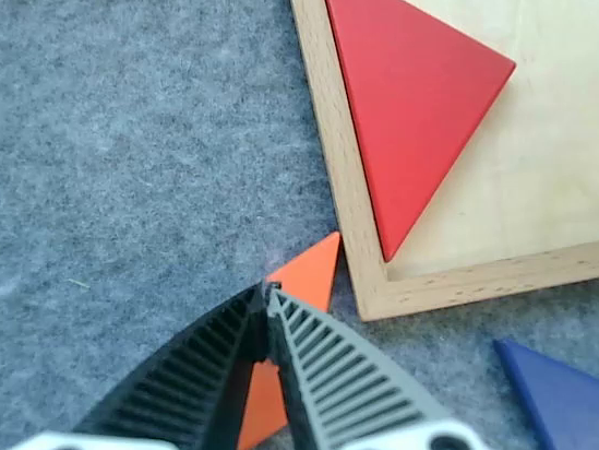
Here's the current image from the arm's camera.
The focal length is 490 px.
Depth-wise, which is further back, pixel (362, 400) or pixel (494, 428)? Pixel (494, 428).
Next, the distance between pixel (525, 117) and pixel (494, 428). 8.8cm.
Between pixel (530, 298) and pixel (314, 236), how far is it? 6.3cm.
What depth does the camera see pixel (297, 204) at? 14.6cm.
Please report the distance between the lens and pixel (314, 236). 14.4cm.
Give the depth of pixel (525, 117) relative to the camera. 14.7cm.
